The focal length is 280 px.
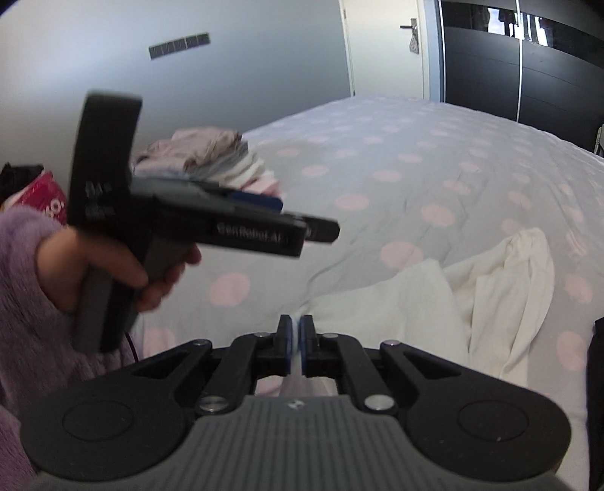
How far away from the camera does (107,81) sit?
1212 mm

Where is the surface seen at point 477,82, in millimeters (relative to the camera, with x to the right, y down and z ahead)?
(1483, -1418, 1668)

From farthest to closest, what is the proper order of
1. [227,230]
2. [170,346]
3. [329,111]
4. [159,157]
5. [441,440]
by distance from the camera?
[329,111] → [159,157] → [170,346] → [227,230] → [441,440]

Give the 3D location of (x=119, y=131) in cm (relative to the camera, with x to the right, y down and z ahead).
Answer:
(-10.0, -6.9, 12.5)

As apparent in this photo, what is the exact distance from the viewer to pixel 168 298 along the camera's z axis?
450 millimetres

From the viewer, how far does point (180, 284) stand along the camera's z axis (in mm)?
471

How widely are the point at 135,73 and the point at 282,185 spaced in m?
1.53

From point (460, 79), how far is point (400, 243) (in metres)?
2.29

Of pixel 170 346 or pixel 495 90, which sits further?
pixel 495 90

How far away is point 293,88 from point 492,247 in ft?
7.24

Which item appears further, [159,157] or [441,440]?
[159,157]

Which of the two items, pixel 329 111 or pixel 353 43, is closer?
pixel 329 111

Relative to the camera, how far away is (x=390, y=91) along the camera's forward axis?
2.29m

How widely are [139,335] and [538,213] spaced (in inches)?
33.01

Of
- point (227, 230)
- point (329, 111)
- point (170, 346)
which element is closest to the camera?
point (227, 230)

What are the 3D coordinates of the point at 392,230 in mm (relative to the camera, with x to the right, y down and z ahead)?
(170, -43, 492)

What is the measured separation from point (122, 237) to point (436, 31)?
264.2 cm

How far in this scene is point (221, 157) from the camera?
0.57 m

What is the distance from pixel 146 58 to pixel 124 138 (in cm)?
188.1

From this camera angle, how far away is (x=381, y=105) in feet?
4.14

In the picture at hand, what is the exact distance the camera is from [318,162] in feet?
2.51

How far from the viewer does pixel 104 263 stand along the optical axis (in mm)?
149

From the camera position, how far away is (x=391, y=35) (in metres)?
1.87
